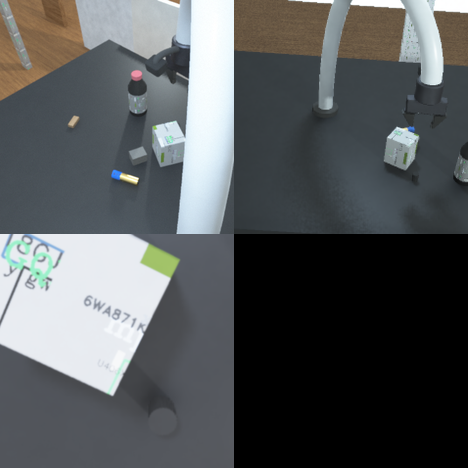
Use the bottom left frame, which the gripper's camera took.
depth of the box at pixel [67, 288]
0.19 m
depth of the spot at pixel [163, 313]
0.28 m
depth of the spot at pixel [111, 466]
0.30 m
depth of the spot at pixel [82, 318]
0.19 m
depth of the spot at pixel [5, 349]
0.29 m
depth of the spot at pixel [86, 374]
0.19 m
